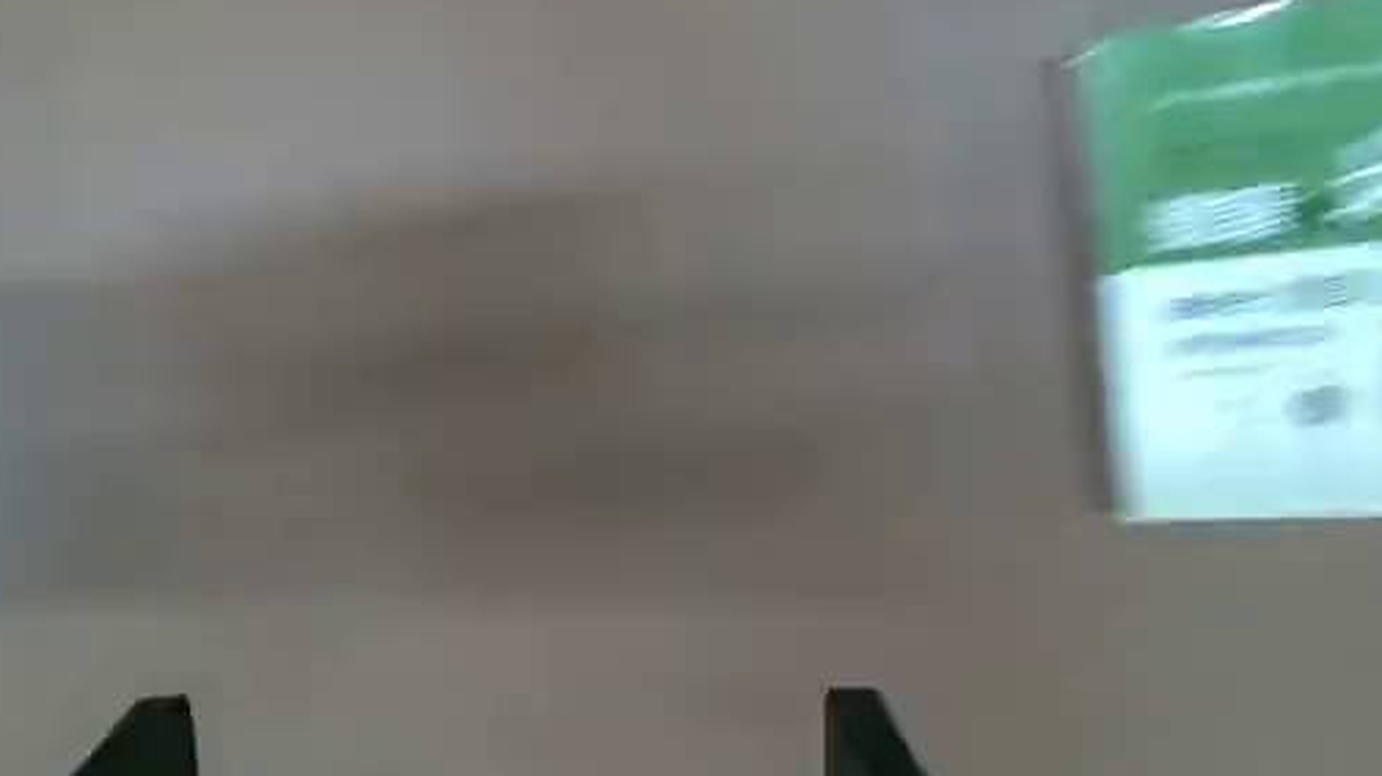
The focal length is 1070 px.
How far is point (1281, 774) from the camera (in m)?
0.562
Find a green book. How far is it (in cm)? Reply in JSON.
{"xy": [1278, 243], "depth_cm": 48.9}
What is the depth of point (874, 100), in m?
0.582
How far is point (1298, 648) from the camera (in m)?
0.549
